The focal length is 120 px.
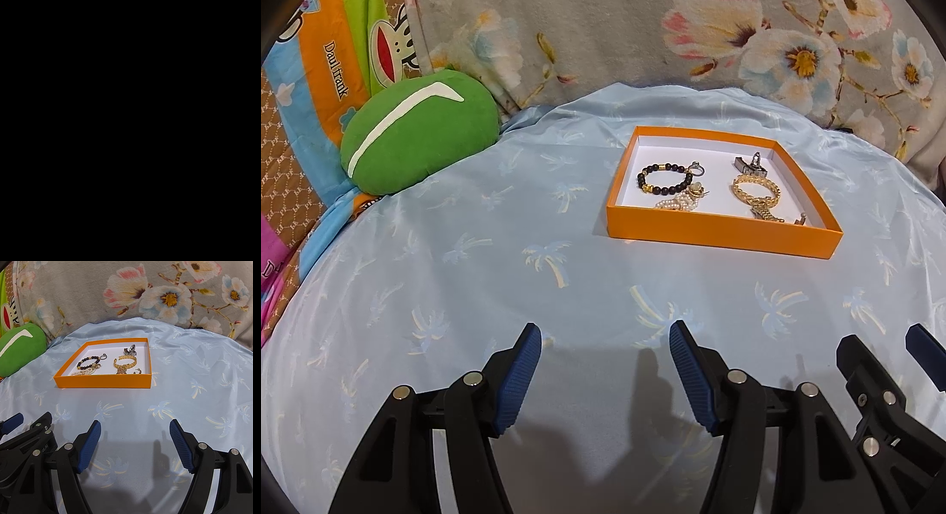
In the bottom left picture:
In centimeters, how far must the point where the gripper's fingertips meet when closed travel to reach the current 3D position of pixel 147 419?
4.4

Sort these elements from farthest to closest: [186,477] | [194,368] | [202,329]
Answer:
[202,329] → [194,368] → [186,477]

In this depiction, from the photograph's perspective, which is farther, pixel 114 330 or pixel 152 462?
pixel 114 330

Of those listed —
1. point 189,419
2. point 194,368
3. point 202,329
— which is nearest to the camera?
point 189,419

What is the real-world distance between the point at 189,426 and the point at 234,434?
0.269 feet

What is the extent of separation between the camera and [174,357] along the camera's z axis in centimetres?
30.3

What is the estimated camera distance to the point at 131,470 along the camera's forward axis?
11.2 cm

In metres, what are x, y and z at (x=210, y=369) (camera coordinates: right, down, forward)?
(0.213, -0.048, 0.251)

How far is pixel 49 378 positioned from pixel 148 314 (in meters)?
0.435

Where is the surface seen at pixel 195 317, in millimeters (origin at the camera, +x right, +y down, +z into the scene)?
(291, -309, 390)

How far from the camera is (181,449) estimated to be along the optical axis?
0.076 m

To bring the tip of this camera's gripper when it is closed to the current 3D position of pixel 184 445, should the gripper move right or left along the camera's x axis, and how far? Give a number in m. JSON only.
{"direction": "right", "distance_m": 0.031}

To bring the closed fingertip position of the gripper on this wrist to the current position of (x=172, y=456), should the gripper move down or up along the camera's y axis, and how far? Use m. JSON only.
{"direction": "down", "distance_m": 0.042}

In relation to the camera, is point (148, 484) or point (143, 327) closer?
point (148, 484)

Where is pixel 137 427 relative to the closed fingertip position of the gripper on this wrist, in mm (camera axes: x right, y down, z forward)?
(5, 14, 31)

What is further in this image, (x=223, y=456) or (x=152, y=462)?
(x=152, y=462)

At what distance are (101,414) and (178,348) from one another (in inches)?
11.87

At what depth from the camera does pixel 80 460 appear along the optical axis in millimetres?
63

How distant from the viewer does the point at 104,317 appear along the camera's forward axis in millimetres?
457

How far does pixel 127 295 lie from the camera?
368mm

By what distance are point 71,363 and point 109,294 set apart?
320mm

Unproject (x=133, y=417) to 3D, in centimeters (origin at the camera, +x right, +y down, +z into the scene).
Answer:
(1.0, 4.3, 17.4)

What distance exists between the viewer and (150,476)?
10.4cm

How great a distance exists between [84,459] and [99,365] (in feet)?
0.835

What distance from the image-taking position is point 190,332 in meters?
0.375

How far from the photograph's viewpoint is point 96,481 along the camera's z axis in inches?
4.01

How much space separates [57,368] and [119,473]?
333mm
